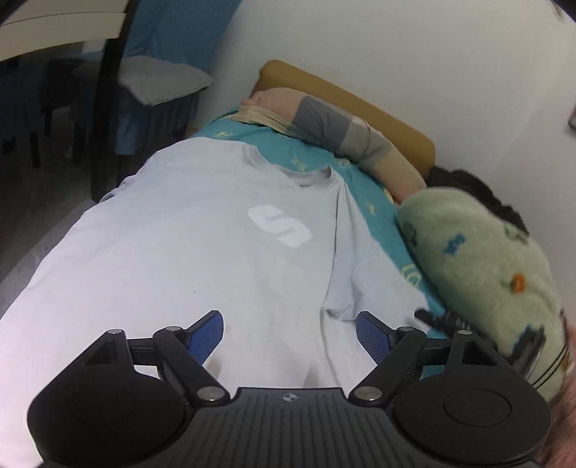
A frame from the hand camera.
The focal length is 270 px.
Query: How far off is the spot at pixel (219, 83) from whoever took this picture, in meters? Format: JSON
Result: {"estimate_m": 1.040}
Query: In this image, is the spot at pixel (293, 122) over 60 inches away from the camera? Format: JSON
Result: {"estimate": false}
